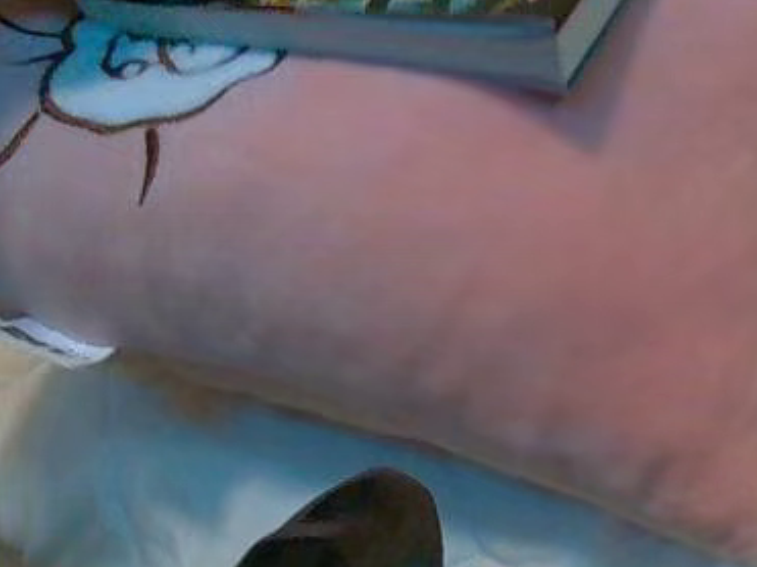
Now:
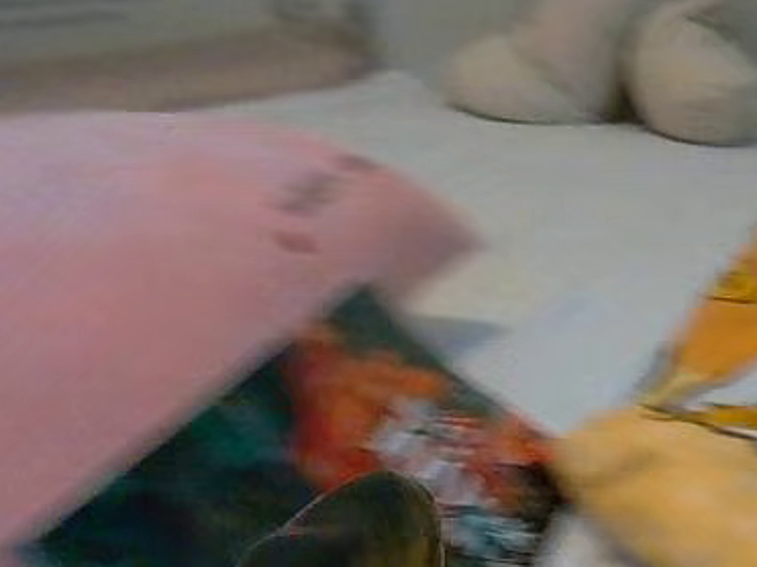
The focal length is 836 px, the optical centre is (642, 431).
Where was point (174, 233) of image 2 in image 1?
out of view
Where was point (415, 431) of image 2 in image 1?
hidden
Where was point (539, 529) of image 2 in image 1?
hidden
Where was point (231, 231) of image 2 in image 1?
out of view
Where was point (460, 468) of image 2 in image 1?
hidden
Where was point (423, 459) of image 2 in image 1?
hidden
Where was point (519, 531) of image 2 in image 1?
hidden
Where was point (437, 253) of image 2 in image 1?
out of view
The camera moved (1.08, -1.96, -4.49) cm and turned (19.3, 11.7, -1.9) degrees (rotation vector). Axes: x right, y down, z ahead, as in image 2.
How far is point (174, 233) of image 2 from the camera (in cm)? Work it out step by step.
Same point in image 1: out of view, so can't triangulate
Depth ≈ 32.1 cm
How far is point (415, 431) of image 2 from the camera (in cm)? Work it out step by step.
Same point in image 1: hidden, so can't triangulate
Depth ≈ 35.1 cm
